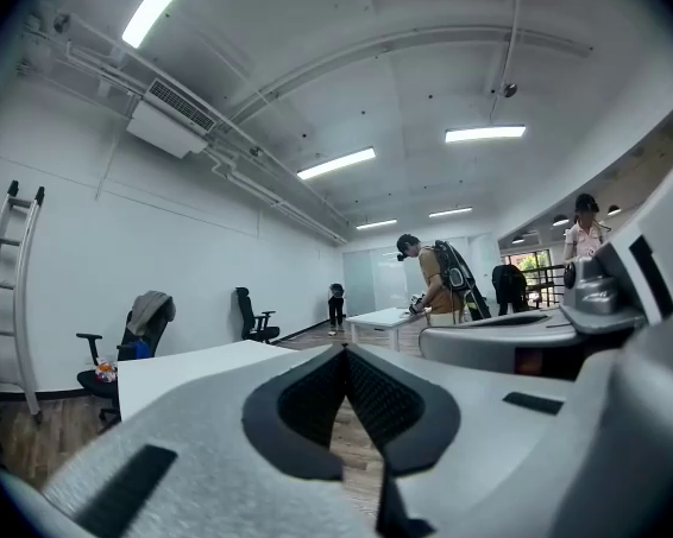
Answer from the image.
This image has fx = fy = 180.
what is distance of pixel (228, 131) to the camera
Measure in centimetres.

197.0cm

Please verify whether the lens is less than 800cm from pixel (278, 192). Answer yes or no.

yes

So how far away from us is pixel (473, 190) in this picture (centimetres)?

445.9cm

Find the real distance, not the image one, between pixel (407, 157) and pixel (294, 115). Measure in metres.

2.405m

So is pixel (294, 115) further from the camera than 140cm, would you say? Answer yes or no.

yes

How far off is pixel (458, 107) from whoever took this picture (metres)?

1.828m

